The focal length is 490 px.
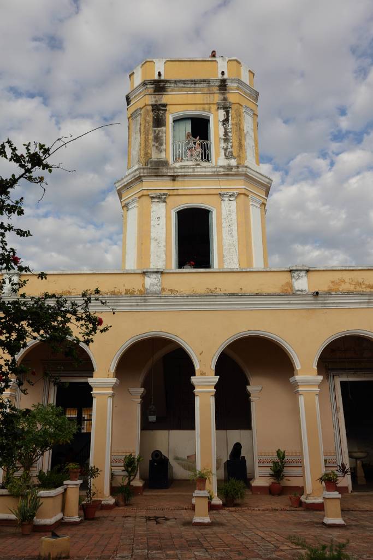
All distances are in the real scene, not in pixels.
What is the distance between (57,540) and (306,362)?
6884mm

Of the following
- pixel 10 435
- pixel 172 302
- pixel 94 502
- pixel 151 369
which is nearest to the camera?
pixel 10 435

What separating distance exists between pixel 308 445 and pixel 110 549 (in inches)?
215

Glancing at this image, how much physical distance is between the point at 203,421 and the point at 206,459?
793mm

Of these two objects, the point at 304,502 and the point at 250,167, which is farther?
the point at 250,167

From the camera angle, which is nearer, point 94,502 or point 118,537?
point 118,537

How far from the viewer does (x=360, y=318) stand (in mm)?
11750

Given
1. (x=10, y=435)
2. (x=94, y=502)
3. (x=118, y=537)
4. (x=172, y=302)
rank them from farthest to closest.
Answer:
(x=172, y=302)
(x=94, y=502)
(x=118, y=537)
(x=10, y=435)

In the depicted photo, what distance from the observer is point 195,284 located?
1216 cm

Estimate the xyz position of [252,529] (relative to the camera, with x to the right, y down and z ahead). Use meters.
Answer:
(1.11, 4.23, 8.41)

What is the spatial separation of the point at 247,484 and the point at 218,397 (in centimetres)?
318

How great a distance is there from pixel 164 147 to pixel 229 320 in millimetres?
6717

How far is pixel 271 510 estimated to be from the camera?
1043cm

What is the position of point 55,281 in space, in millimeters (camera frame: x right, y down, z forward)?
(-3231, 34, 12250)

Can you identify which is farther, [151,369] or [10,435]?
[151,369]

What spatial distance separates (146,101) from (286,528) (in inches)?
516

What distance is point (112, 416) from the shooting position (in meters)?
12.6

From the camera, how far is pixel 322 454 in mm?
10891

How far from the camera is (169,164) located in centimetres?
1555

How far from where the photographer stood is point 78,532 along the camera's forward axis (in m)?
8.24

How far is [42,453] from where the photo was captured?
9.46m

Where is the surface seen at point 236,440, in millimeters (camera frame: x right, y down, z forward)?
(1493, 4815, 14867)

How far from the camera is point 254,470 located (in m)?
13.4
